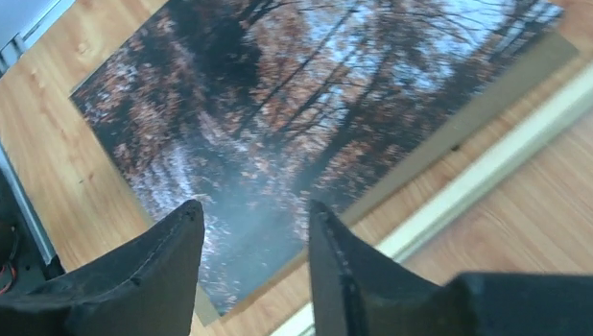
Give me the depth of point (247, 193). Round it. -> around 0.39 metres
What's the depth of point (69, 262) in this frame? Round it. -> around 0.45 metres
Please verify whether the lens is less than 0.2 metres from point (436, 171). -> no
Estimate how far from the lens point (287, 155) is. Round it. -> around 0.39 metres
Tell me the distance between the camera and point (204, 147). Round it. -> around 0.41 metres
what depth is point (366, 188) at
Round it. -> around 0.37 metres
How far are point (247, 193) and point (204, 147) from each other? Round it. -> around 0.07 metres
Camera distance of point (260, 39)? Round it. -> around 0.42 metres
